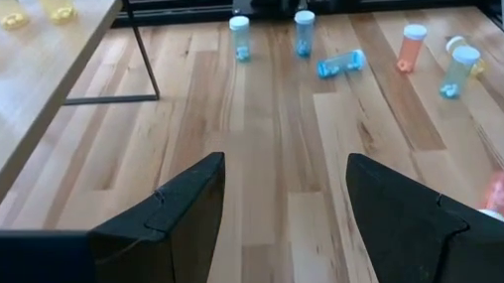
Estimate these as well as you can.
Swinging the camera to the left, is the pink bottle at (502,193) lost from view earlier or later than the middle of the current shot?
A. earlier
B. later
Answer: A
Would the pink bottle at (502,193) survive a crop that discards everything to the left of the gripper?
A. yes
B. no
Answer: A
